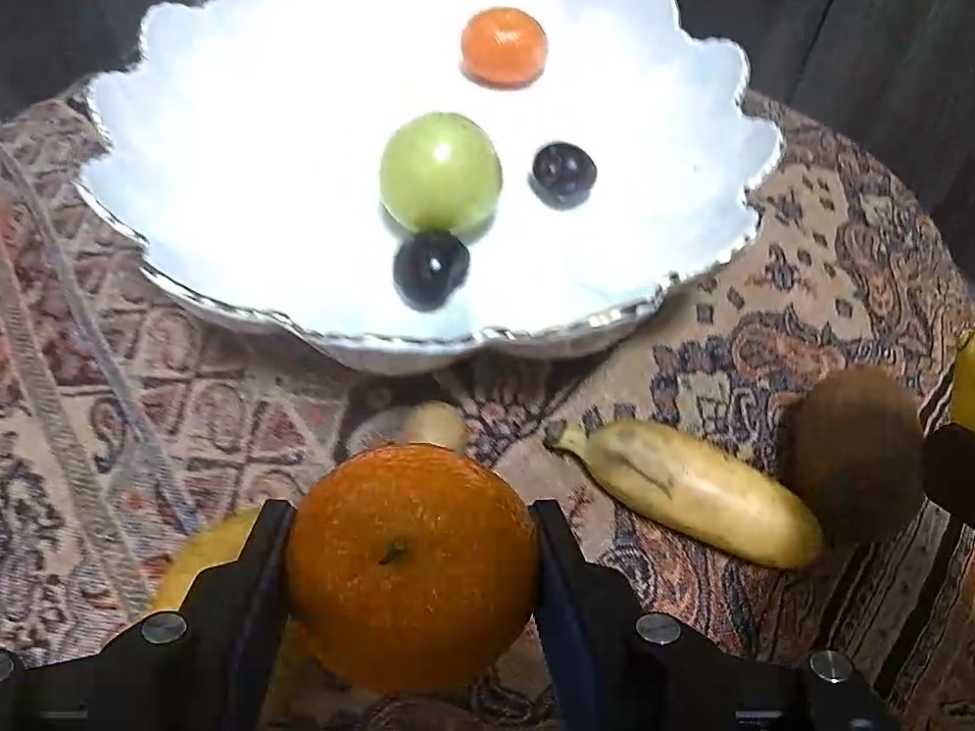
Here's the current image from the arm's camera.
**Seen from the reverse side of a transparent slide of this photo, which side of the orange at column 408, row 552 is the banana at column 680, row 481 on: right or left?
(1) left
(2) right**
1

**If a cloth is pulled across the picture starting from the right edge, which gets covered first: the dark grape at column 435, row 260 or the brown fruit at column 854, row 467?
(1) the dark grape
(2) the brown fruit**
2

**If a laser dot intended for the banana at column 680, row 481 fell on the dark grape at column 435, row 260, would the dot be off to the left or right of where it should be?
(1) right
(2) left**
2

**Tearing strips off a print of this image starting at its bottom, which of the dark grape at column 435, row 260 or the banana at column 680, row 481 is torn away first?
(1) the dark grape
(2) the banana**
2

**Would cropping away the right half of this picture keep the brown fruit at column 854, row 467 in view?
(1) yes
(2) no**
2

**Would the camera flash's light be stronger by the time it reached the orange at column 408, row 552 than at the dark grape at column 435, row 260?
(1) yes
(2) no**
1

